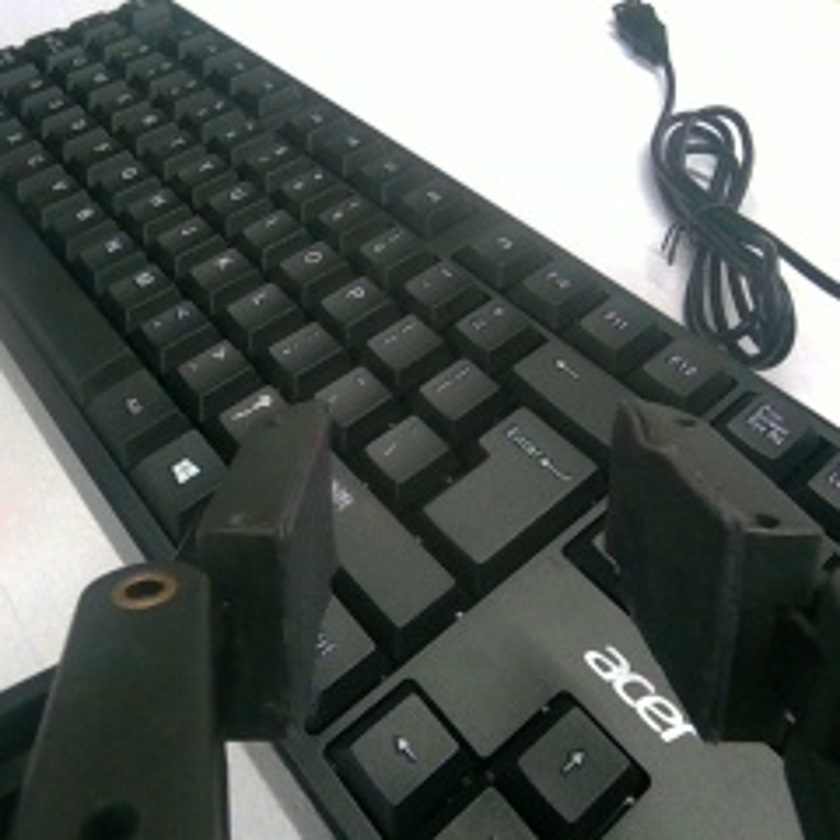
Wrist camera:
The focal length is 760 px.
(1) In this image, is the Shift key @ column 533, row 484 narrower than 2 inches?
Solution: Yes.
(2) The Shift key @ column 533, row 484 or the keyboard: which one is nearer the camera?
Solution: The Shift key.
